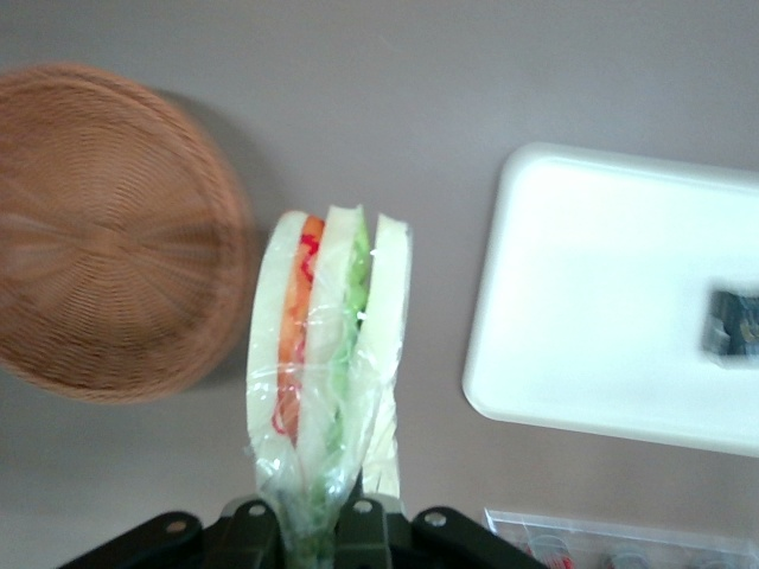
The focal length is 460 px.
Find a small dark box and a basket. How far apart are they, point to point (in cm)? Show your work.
Small dark box: pixel (734, 323), depth ≈ 43.7 cm
Basket: pixel (107, 231), depth ≈ 43.3 cm
Offset across the image ≈ 60.4 cm
Depth offset = 43.7 - 43.3 = 0.4 cm
Total distance = √(offset across the image² + depth offset²) = √(60.4² + 0.4²) = 60.4 cm
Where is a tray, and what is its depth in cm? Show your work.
Location: (592, 298)
Edges: (608, 434), (647, 160)
Size in the image = √((647 - 608)² + (434 - 160)²) = 277 px
True size ≈ 28.0 cm
Distance from the camera = focal length × true size / size in the image = 460 × 28.0 / 277 = 46.5 cm
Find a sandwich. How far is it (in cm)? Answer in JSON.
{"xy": [326, 356], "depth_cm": 14.3}
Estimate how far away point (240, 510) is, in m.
0.112
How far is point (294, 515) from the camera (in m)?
0.119
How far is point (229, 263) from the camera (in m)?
0.403
